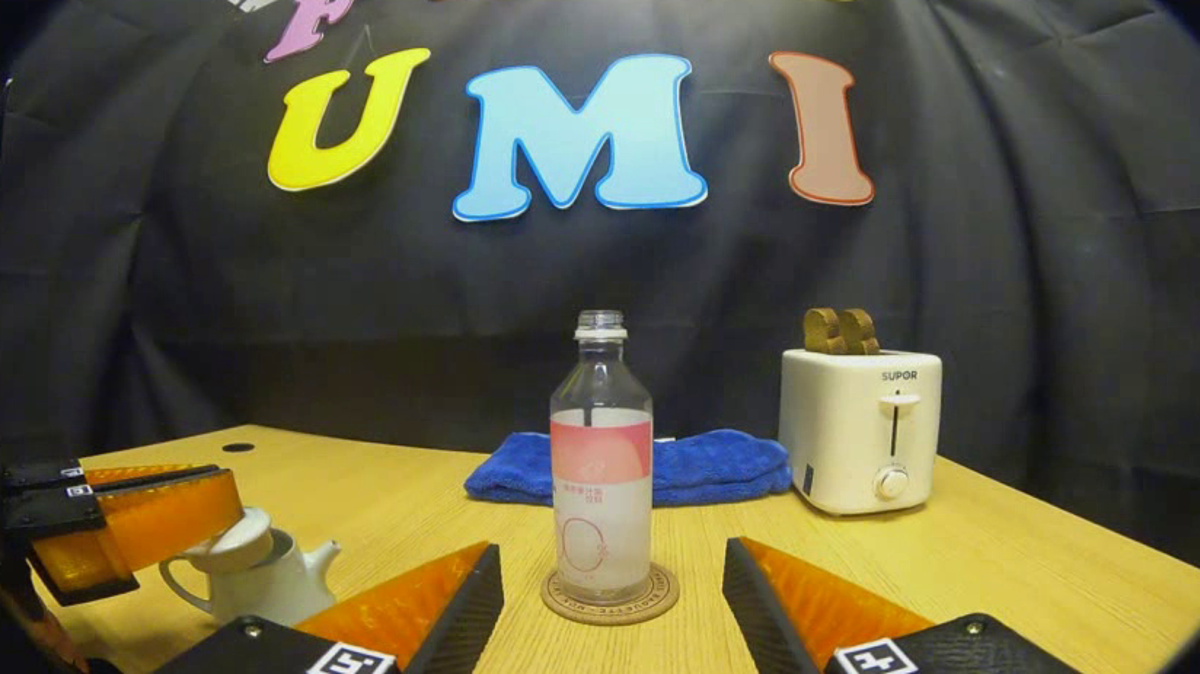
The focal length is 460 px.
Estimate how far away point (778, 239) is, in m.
0.515
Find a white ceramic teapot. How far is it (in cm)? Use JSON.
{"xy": [261, 574], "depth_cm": 13.0}
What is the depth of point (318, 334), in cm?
59.7
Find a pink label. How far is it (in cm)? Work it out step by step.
Position in the image: (597, 453)
Endpoints: (552, 453), (650, 451)
Span in the image = √((650 - 552)² + (453 - 451)²) = 98 px
Actual span ≈ 4.6 cm
Depth = focal length · actual span / span in the image = 460 · 4.6 / 98 = 21.6 cm
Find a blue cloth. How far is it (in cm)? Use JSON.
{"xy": [714, 468], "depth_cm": 39.1}
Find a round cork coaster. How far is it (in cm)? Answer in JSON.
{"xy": [637, 610], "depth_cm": 21.0}
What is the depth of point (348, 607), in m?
0.088
